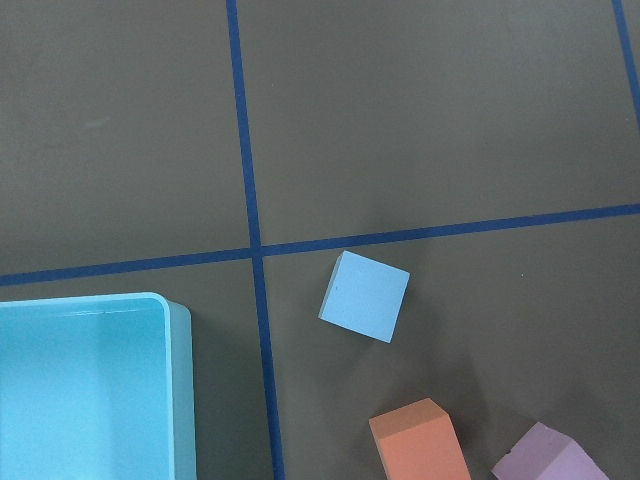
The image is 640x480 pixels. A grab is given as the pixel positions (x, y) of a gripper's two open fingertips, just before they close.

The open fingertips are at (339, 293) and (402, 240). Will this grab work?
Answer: No

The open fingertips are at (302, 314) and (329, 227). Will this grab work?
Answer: No

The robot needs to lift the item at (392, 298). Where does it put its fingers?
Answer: [[318, 280], [404, 311]]

